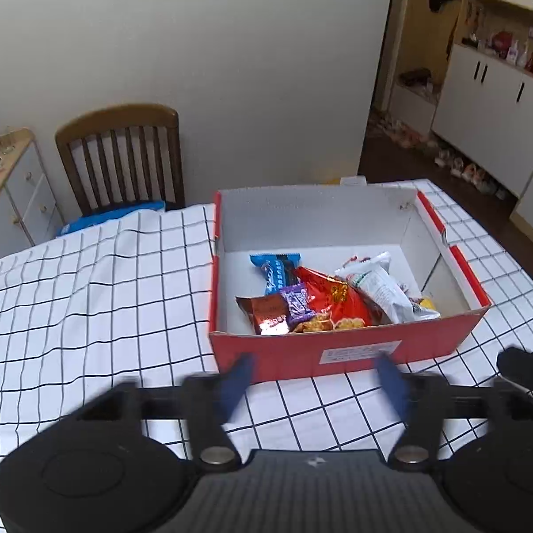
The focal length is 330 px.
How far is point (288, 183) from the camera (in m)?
1.35
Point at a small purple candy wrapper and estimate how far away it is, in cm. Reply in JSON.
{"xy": [295, 294], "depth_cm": 34.8}
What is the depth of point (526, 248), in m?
1.78
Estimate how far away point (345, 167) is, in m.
1.41
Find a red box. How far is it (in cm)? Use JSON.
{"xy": [329, 224], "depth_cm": 45.8}
